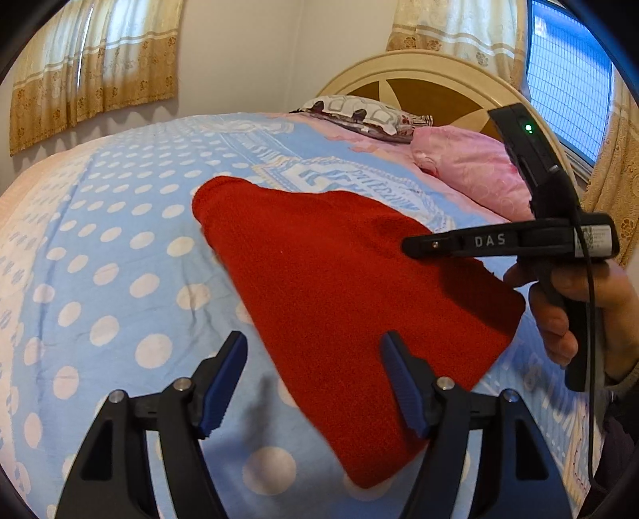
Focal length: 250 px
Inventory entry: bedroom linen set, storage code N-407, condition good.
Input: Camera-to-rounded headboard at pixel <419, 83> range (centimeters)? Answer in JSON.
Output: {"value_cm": 83.5}
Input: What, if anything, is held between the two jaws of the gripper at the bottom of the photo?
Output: The gripper at the bottom of the photo does not appear to be holding anything between its jaws.
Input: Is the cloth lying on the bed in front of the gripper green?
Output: No, it is red.
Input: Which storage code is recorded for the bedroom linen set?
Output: The recorded storage code is N-407.
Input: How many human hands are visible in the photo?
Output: One human hand is visible.
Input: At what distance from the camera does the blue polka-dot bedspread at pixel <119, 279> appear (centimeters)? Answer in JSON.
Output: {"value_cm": 17.9}
